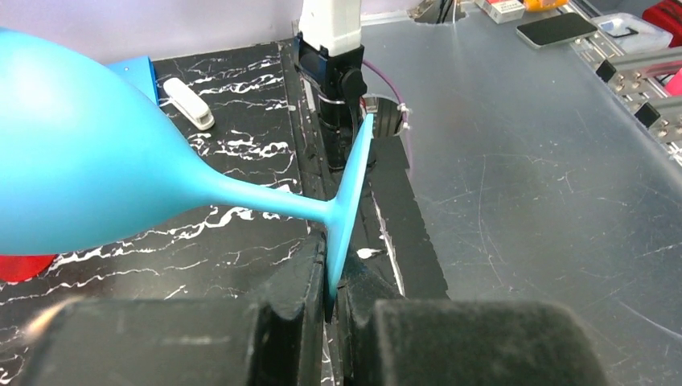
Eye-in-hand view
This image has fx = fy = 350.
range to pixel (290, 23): 27.6 inches
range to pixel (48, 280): 16.6 inches
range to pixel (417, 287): 15.9 inches
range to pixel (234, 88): 23.9 inches
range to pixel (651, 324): 14.9 inches
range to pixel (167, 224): 18.2 inches
